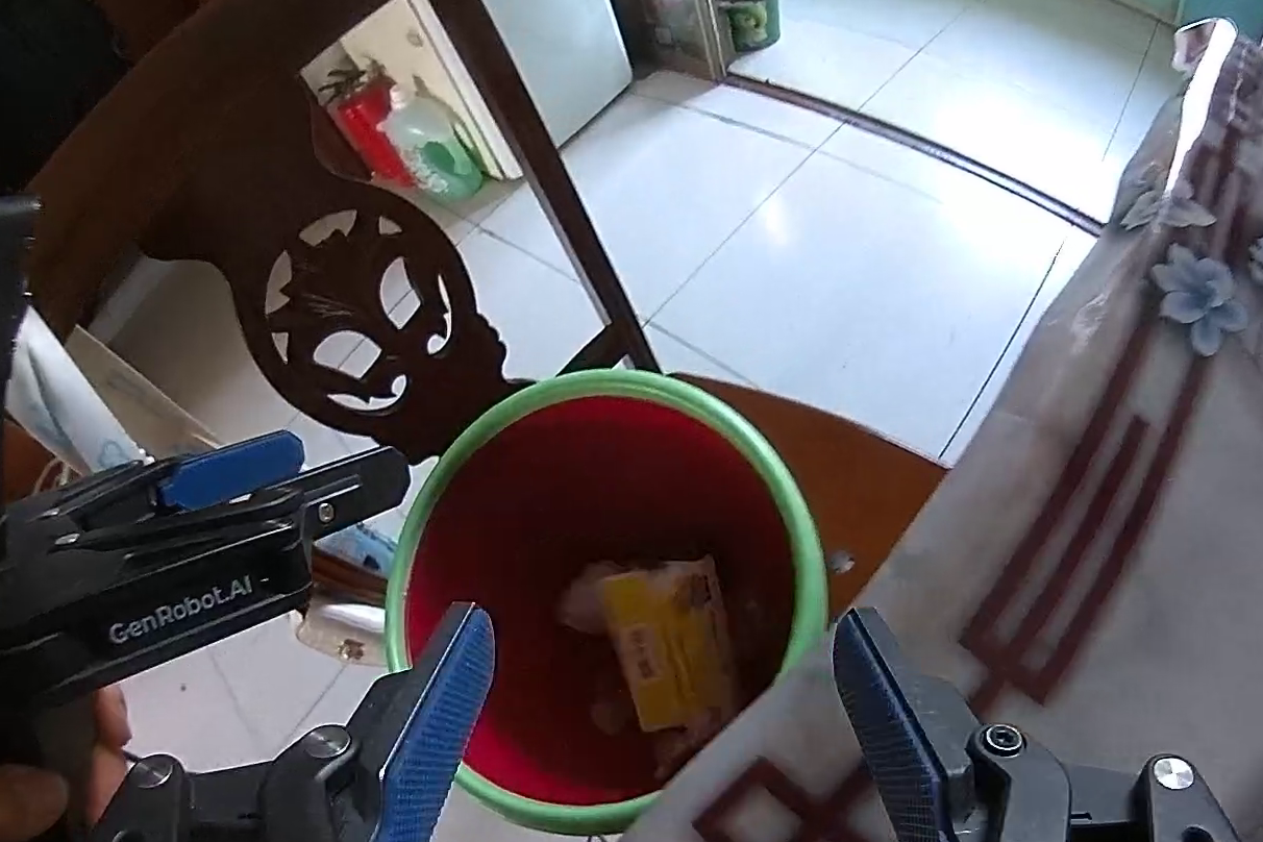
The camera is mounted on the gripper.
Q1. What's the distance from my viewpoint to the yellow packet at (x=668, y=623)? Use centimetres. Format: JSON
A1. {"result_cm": 42.6}

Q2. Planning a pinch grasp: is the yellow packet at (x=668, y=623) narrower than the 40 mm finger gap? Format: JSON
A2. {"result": false}

